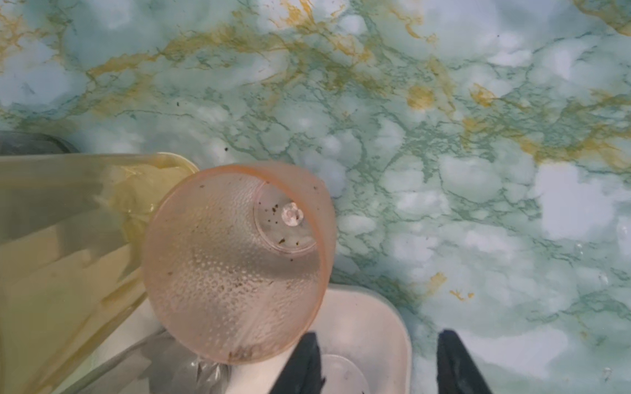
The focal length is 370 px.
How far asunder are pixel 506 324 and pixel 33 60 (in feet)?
1.053

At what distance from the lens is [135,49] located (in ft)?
0.763

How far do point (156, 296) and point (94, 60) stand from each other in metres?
0.151

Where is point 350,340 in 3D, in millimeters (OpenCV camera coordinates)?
(23, 79, 235)

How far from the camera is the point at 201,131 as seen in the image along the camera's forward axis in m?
0.234

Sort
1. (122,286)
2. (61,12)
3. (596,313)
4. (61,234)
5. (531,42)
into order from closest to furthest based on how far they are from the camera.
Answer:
(61,234), (122,286), (531,42), (596,313), (61,12)

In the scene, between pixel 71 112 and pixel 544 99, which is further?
pixel 71 112

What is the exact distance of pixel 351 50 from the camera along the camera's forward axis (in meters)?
0.203

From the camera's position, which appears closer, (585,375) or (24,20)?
(585,375)

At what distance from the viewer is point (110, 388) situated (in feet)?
0.626

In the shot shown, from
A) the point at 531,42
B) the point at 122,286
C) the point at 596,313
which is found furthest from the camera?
the point at 596,313

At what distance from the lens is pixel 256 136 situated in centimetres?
22.6

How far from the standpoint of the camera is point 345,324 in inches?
9.17

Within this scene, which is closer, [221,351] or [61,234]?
[61,234]

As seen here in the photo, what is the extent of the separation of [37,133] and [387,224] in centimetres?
21.9

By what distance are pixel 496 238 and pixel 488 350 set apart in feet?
0.209

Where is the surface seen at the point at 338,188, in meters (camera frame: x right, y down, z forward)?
(0.016, -0.005, 0.221)

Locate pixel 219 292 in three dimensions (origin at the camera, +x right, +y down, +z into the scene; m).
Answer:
(-0.043, 0.041, 0.196)

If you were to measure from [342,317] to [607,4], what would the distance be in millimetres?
223

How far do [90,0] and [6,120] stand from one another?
8.9 cm

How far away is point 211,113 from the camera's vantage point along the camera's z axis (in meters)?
0.230

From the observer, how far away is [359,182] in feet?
0.713

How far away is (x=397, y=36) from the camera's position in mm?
195
